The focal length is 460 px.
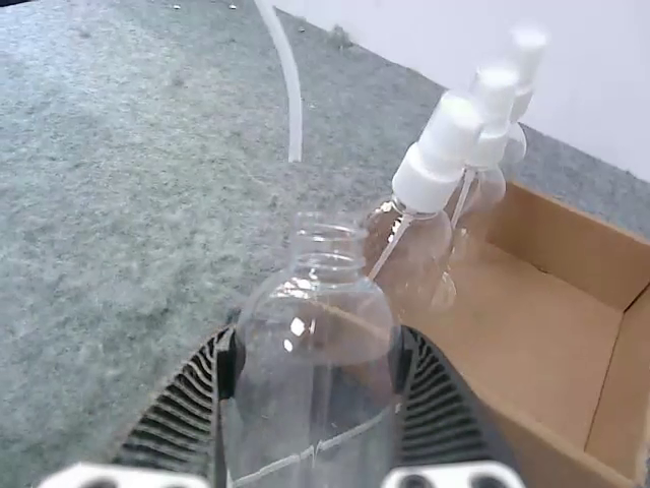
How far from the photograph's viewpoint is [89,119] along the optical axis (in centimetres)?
35.2

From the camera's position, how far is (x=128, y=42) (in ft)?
1.437

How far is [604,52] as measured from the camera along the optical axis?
14.01 inches

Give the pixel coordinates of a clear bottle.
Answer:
[313,337]

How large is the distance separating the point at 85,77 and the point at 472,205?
34.7cm

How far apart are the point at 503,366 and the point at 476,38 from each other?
30.3 centimetres

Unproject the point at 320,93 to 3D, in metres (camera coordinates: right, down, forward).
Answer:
(-0.013, -0.139, 0.419)

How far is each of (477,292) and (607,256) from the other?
0.075m

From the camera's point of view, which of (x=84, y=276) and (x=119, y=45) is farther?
(x=119, y=45)

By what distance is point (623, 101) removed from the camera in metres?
0.363

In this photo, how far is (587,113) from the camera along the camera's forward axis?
0.385 meters

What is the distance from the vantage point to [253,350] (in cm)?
11.4

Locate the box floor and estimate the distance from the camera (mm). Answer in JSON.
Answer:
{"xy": [554, 316], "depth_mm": 278}

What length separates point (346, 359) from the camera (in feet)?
0.371

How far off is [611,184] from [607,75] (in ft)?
0.280

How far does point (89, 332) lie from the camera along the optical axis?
9.38 inches

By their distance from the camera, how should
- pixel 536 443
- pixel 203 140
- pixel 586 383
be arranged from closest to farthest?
pixel 536 443 → pixel 586 383 → pixel 203 140

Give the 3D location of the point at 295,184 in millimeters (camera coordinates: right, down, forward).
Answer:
(-29, -45, 334)

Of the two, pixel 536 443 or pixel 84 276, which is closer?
pixel 536 443
